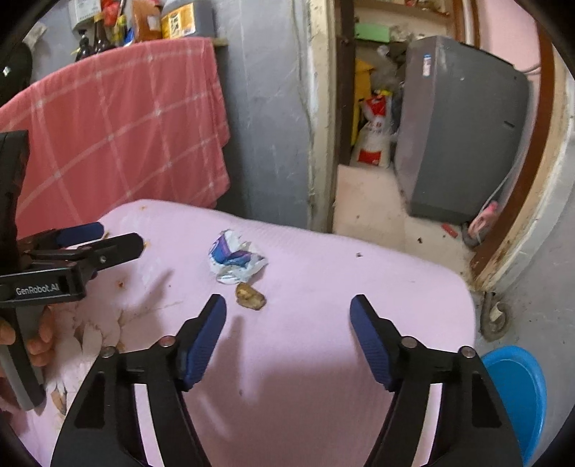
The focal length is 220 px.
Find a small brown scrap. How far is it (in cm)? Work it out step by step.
Pixel: (249, 296)
Endpoints: (235, 288), (262, 307)
Apparent size = √((262 − 235)² + (307 − 288)²) = 33 px
Actual size ≈ 2.1 cm
Distance from the camera = focal length × actual size / apparent size = 220 × 2.1 / 33 = 14.0 cm
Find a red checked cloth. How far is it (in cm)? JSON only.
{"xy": [119, 132], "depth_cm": 23.9}
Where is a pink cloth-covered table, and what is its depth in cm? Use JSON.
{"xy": [323, 272], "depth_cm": 16.0}
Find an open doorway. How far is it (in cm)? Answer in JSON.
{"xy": [363, 194], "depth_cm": 110.1}
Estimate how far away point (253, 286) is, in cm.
15.5
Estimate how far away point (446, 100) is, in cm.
52.5
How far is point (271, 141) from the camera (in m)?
0.552
